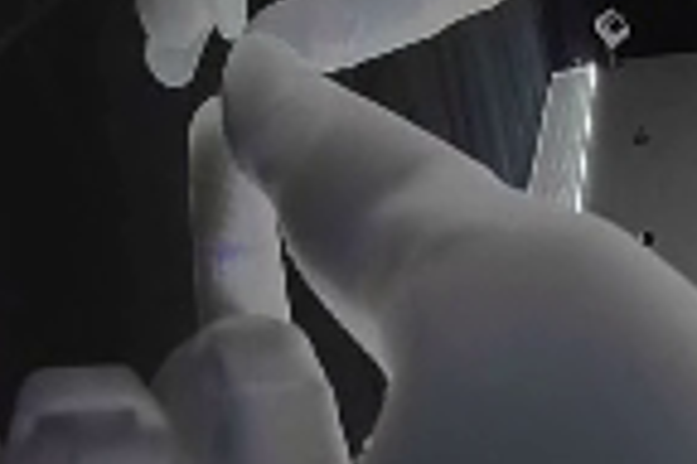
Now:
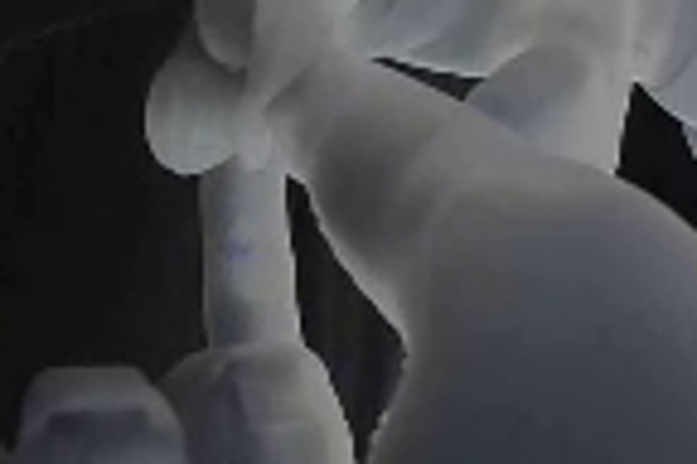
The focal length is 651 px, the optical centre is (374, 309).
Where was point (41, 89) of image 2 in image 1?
[8, 93]
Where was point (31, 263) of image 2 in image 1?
[47, 258]
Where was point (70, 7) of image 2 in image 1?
[13, 6]
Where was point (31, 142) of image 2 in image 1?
[14, 146]
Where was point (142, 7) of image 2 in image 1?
out of view
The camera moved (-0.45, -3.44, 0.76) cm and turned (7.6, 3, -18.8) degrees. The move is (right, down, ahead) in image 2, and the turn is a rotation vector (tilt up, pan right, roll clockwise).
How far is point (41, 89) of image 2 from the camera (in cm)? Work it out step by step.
Same point in image 1: (8, 93)
Lens distortion: too large to triangulate
Estimated depth ~ 53.2 cm
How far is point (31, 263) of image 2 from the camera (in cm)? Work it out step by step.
Same point in image 1: (47, 258)
Lens distortion: too large to triangulate
Estimated depth ~ 56.8 cm
